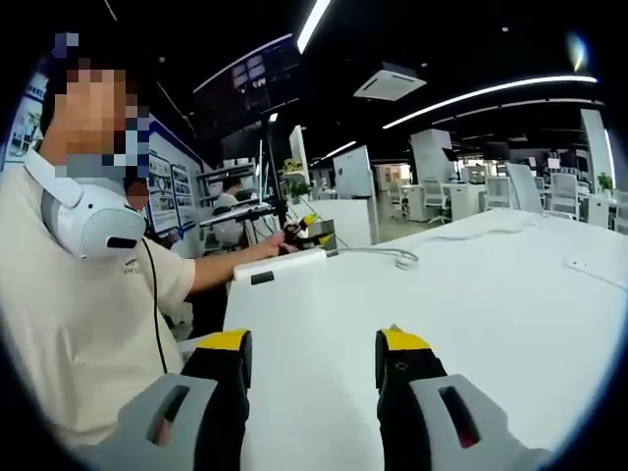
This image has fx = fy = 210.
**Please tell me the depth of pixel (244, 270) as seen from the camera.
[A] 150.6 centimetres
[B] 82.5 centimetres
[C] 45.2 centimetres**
C

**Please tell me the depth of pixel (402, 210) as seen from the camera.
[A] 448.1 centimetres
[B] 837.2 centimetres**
A

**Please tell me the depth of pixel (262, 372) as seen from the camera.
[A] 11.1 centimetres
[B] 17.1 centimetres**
B

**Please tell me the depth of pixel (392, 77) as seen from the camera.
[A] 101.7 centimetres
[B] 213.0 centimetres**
B

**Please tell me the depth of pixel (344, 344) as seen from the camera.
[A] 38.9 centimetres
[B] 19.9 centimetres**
B

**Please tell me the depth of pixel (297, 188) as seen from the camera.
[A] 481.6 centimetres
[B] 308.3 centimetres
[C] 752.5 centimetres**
B

